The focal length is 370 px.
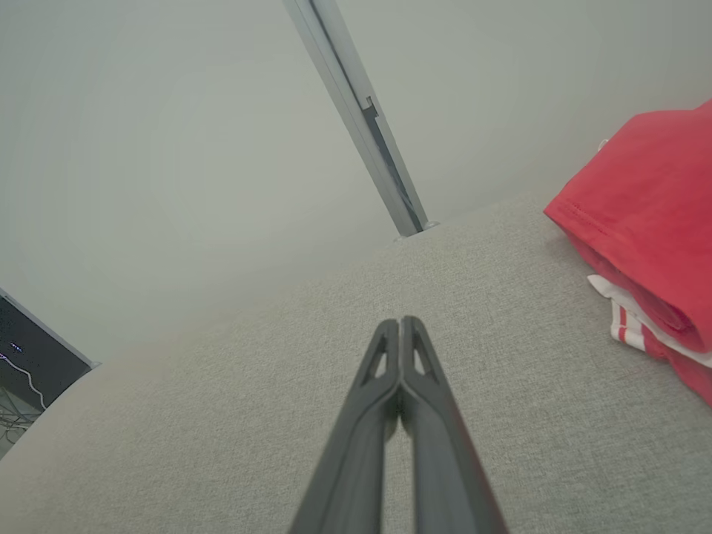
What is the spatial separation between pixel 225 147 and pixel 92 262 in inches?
19.35

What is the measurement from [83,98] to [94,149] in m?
0.096

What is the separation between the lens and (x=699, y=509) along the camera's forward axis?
0.129 meters

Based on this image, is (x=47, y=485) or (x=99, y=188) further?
(x=99, y=188)

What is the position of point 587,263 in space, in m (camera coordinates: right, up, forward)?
(0.180, 0.003, 0.269)

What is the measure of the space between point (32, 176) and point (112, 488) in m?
0.801

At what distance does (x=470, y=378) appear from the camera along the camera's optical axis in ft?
0.769

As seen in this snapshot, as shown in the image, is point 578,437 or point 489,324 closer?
point 578,437

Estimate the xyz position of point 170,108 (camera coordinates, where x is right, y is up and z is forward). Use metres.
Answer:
(-0.342, 0.292, 0.732)

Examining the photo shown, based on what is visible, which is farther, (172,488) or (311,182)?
(311,182)

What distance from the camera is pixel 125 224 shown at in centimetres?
88.2

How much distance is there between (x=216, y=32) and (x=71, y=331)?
927 millimetres

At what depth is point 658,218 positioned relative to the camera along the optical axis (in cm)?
20.1

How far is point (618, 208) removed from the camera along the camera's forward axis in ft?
0.763

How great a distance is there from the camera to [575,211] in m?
0.261

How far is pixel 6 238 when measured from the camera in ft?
3.107

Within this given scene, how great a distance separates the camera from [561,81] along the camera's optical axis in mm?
609

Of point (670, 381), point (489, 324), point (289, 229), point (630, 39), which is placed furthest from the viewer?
point (289, 229)

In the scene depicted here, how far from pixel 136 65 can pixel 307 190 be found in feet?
1.169

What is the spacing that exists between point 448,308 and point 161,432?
0.301m

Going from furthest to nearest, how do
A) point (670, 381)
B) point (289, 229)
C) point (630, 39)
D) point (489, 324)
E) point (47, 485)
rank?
point (289, 229) > point (630, 39) > point (47, 485) > point (489, 324) > point (670, 381)

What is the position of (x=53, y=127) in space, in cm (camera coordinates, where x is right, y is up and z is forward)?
(-59.2, 27.3, 78.1)

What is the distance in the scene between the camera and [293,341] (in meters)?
0.378
